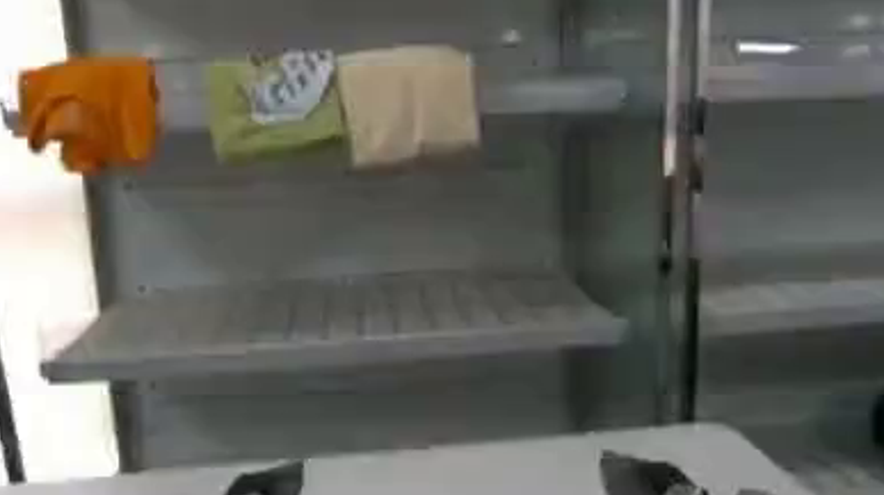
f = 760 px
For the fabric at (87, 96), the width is 187 millimeters.
